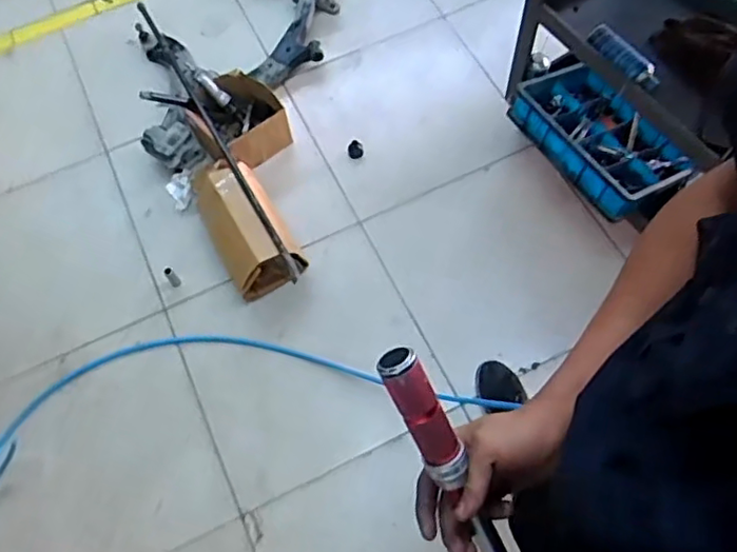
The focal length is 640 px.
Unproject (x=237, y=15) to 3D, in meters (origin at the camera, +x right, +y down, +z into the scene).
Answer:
(-0.464, -0.927, 2.258)

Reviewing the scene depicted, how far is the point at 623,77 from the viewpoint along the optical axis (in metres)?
1.46

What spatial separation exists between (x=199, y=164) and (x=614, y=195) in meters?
1.20

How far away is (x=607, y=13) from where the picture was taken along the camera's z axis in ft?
5.09

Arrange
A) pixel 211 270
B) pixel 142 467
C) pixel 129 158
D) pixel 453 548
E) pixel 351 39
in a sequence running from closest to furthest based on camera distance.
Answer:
pixel 453 548, pixel 142 467, pixel 211 270, pixel 129 158, pixel 351 39

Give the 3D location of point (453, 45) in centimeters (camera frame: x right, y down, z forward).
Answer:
(29.5, -79.5, 219.4)

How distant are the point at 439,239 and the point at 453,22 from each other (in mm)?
930

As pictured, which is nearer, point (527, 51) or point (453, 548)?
point (453, 548)

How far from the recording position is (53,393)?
1654mm

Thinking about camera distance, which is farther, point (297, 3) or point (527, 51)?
point (297, 3)

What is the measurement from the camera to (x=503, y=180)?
1.79m

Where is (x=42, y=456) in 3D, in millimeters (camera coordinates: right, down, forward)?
(-824, 457, 1607)

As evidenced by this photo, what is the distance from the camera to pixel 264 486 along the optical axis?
153.4cm

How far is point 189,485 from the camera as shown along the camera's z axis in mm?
1559

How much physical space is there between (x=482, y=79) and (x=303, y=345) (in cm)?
110.1

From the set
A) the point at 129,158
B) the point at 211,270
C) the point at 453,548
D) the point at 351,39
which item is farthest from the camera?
the point at 351,39

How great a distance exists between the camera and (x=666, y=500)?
359 millimetres

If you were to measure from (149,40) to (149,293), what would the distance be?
0.91 metres

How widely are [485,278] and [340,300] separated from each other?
39.9 centimetres

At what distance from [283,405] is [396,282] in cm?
45.4

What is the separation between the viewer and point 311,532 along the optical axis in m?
1.49

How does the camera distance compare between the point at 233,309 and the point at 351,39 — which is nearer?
the point at 233,309

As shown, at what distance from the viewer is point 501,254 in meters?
1.72
